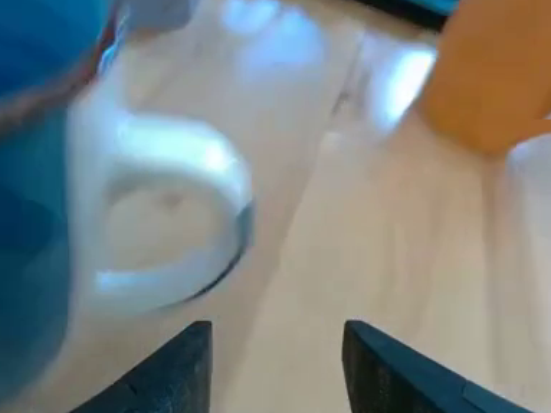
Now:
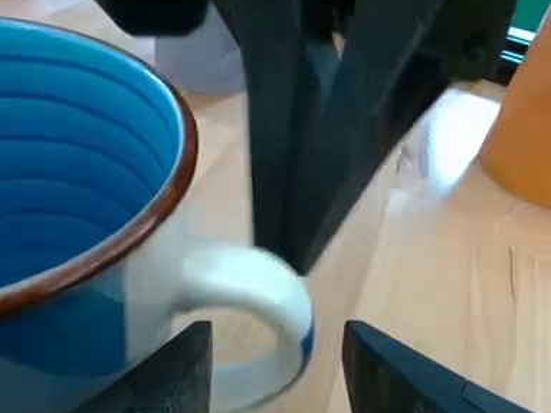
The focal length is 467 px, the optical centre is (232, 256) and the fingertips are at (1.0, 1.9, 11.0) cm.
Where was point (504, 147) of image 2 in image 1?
[438, 93]
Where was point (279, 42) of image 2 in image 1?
out of view
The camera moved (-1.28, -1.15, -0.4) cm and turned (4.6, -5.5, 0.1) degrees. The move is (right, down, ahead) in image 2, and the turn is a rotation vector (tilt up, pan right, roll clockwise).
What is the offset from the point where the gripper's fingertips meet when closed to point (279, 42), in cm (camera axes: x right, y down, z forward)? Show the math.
Same point in image 1: out of view, so can't triangulate
Depth by eye ≈ 10.8 cm
Right of the camera = (x - centre x) * depth / focal length = (279 - 232) * 10.8 / 467 = 1.1 cm
Down from the camera = (y - centre y) * depth / focal length = (42 - 256) * 10.8 / 467 = -4.9 cm
From the fingertips = (right, down, depth) - fingertips = (1.1, -4.9, 10.8) - (1.0, 1.9, 11.0) = (0.1, -6.8, -0.2) cm
Is that point where the fingertips would close? no
